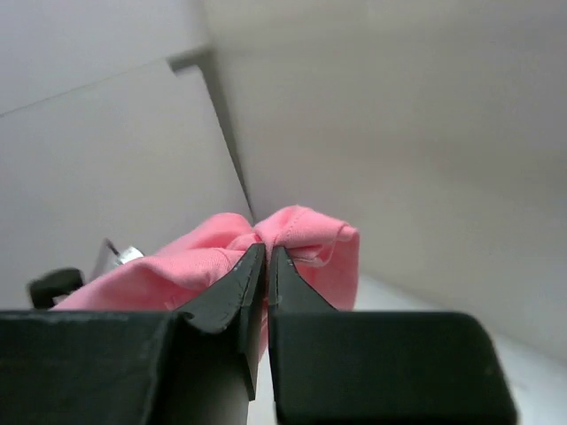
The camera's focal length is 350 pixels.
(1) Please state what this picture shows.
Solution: The picture shows a dark two-fingered gripper with pink fabric at its fingertips, in front of pale, smooth surfaces.
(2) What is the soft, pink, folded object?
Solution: A piece of cloth.
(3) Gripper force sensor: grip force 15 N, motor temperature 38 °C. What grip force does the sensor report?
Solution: The sensor reports a grip force of 15 N.
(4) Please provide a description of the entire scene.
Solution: Two dark gripper fingers extend from the bottom of the view, with a piece of pink fabric at their tips. Behind them are plain, pale grey and white surfaces, with a dark narrow gap between two of them. A few small, blurred dark and light items are visible at the left.
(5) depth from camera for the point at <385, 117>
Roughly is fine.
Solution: Somewhere near 58 centimeters.
